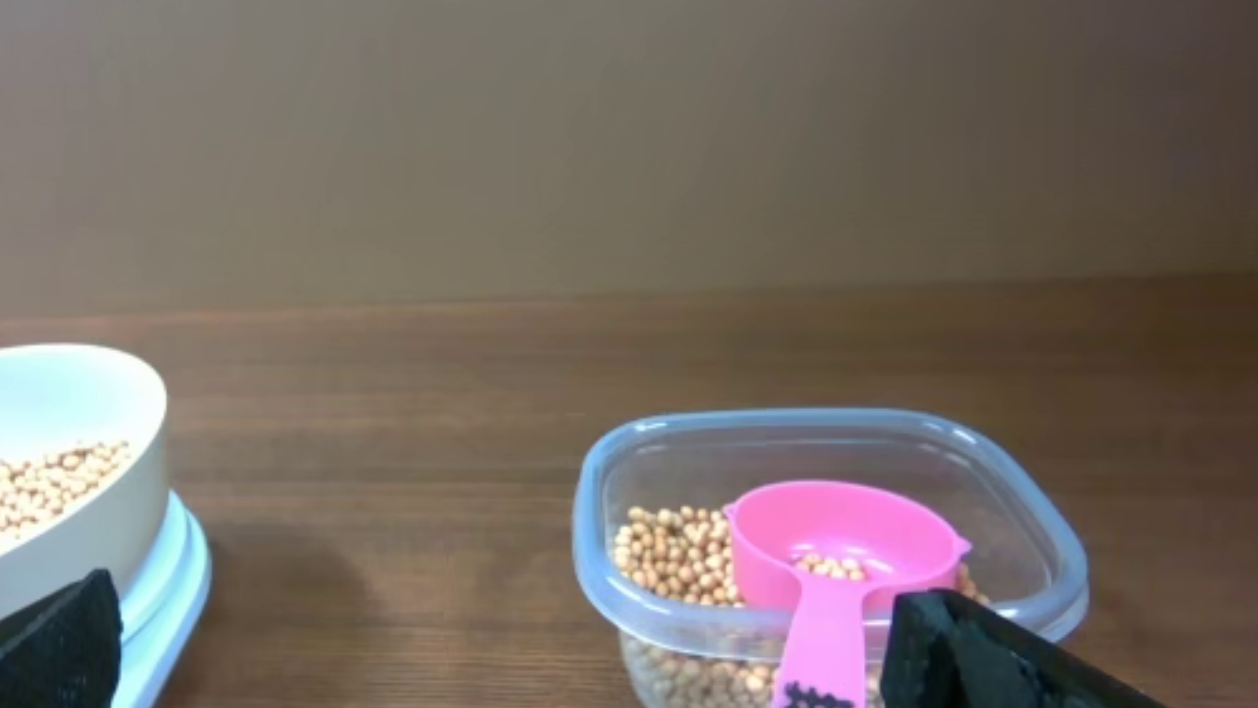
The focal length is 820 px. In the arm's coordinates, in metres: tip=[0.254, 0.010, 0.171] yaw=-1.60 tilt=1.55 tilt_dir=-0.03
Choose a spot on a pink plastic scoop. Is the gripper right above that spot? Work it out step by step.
Pink plastic scoop: pixel (840, 520)
Where the gripper would land: below the image
Offset right in the image ≈ 0.113 m
Offset up in the image ≈ 0.175 m
Image right, in the arm's axes = (cos(yaw), sin(yaw)) = (cos(-1.60), sin(-1.60)) = (-0.029, -1.000)
Image up, in the arm's axes = (-sin(yaw), cos(yaw)) = (1.000, -0.029)
Move = offset right * image right + offset up * image up = 0.113 * (-0.029, -1.000) + 0.175 * (1.000, -0.029) = (0.172, -0.118) m
Target = tip + move = (0.254, 0.010) + (0.172, -0.118) = (0.426, -0.108) m
Length of the move = sqrt(0.172^2 + (-0.118)^2) = 0.209 m
Lined up (within 0.02 m)? 0.209 >= 0.02, so no
